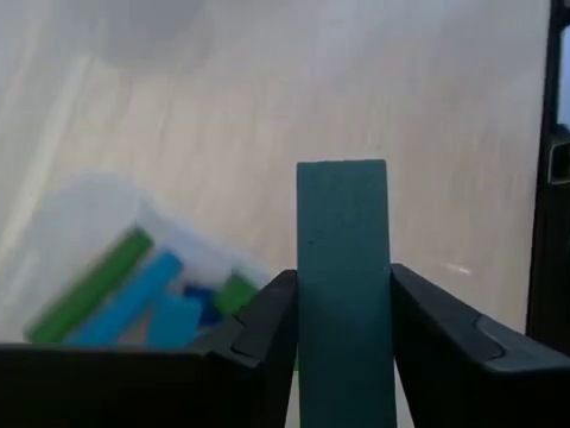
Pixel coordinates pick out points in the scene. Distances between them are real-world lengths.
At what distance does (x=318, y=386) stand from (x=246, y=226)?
0.582 feet

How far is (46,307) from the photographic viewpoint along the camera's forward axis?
214 millimetres

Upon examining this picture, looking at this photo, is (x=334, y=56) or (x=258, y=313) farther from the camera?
(x=334, y=56)

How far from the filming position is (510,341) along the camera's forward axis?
0.061 m

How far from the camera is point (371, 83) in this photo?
12.71 inches

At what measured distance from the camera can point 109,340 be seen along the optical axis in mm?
190

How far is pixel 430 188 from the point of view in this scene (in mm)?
328

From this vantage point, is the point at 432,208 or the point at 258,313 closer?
the point at 258,313

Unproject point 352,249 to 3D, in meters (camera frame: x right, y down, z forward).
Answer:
(0.017, 0.009, 0.096)

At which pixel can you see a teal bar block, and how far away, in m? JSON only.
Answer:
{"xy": [342, 226], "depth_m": 0.097}

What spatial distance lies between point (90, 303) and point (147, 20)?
0.189 metres

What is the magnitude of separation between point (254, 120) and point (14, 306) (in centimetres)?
18.5

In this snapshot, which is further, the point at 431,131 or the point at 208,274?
the point at 431,131

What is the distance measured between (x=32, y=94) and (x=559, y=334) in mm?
455

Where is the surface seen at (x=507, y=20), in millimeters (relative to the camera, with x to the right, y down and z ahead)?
(238, -206, 404)

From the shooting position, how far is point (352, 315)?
0.308ft

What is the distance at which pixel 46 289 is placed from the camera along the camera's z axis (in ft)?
0.707

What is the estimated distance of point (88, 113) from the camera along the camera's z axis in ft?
0.782
